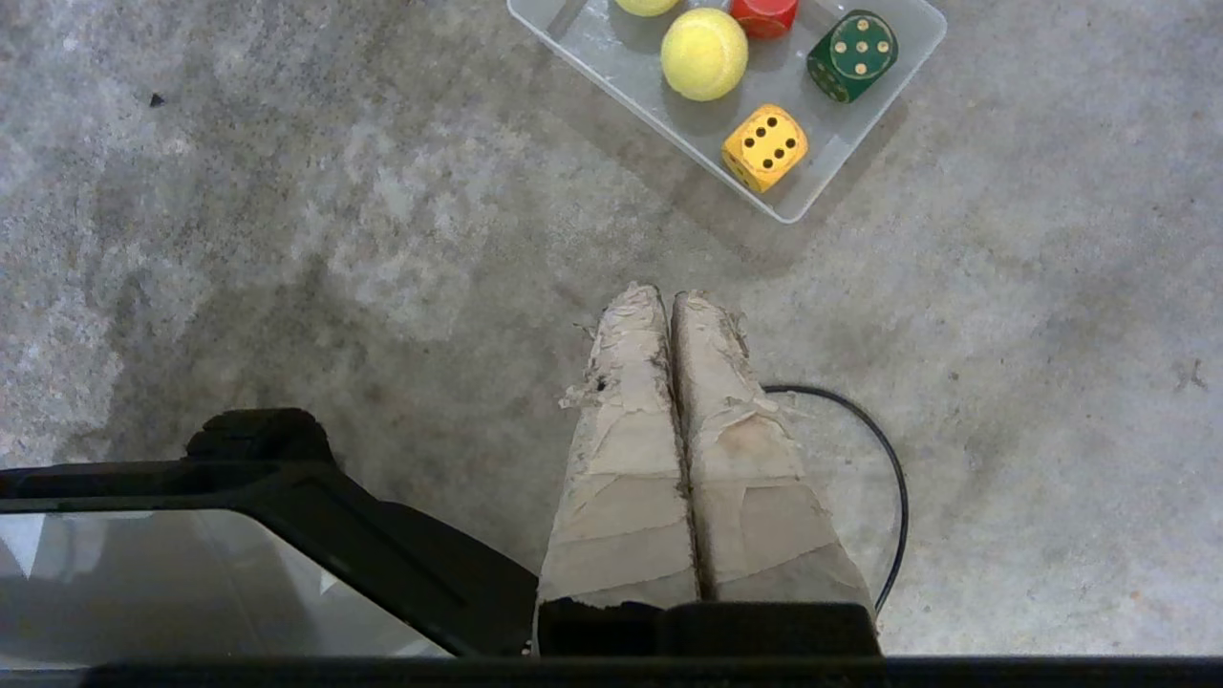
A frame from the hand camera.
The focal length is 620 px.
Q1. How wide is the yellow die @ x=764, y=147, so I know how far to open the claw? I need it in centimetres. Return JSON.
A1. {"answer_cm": 5.7}

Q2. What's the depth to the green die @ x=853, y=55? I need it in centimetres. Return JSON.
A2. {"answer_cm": 44.7}

